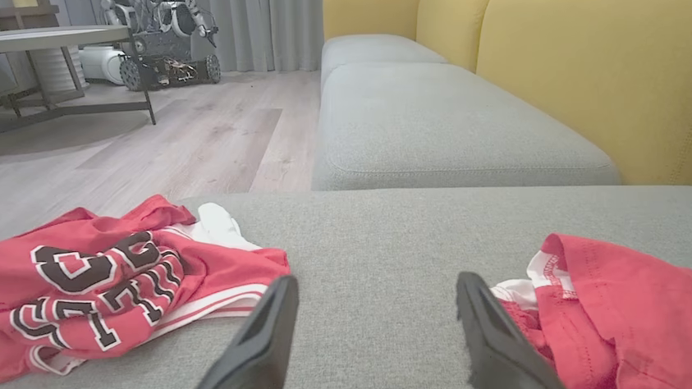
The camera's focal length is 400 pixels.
> Could you tell me how far apart the spot at pixel (311,263) and the low table located at (38,41) really are, in m?
1.96 metres
> Which of the low table located at (38,41) and the spot at pixel (267,358) is the camera farther from?
The low table located at (38,41)
> Distance, the spot at pixel (519,38) to the spot at pixel (17,119), in m?
2.63 metres
> Give me the depth of the spot at pixel (519,38). Answer in m.
1.26 metres
> More than 6 metres between the camera and the spot at pixel (345,25)?
No
> Which object lies further away from the lens, the spot at pixel (311,263) or the spot at pixel (213,304)?
The spot at pixel (311,263)
> How far from the spot at pixel (213,304) is the spot at pixel (364,48), in m?
2.02 metres
